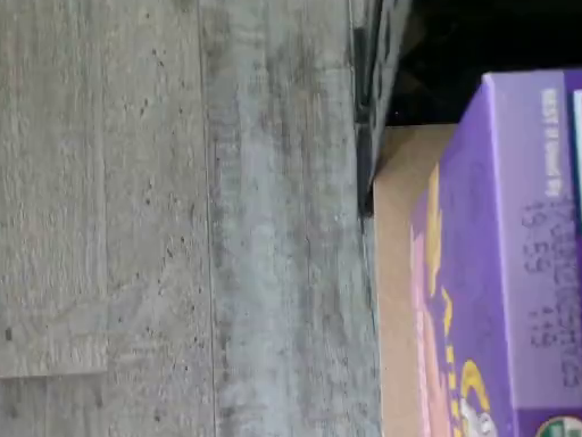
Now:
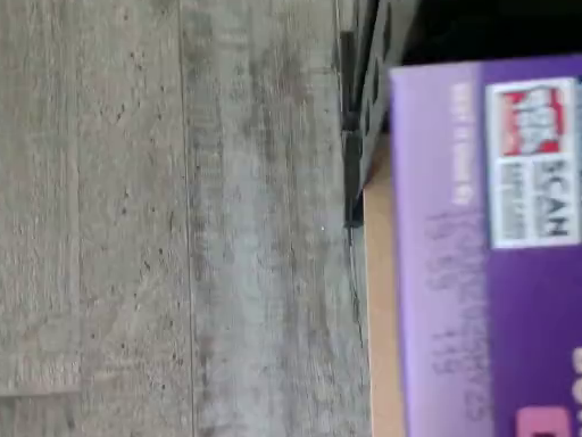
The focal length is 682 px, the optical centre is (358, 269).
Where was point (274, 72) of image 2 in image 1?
[290, 67]
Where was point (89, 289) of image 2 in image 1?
[115, 276]
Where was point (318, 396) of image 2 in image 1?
[332, 378]
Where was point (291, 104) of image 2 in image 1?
[306, 98]
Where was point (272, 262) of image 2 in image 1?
[288, 250]
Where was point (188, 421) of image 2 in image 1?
[209, 401]
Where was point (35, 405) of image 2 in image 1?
[65, 385]
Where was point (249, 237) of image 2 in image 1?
[266, 226]
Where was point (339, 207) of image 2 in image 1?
[352, 198]
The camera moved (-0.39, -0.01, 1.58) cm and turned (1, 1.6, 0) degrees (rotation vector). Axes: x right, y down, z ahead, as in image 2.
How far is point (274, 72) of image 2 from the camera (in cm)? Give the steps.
Match in image 1: (290, 67)
Lens distortion: small
With the camera's turn undone = (290, 67) rotated by (-1, -1.6, 0) degrees = (271, 79)
Disparity in y = 79 - 72 = 7 px, too small to triangulate
Depth ≈ 38.2 cm
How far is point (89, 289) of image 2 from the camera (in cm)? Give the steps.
Match in image 1: (115, 276)
Lens distortion: small
With the camera's turn undone = (115, 276) rotated by (-1, -1.6, 0) degrees = (93, 288)
Disparity in x = 93 - 89 = 4 px, too small to triangulate
Depth ≈ 36.3 cm
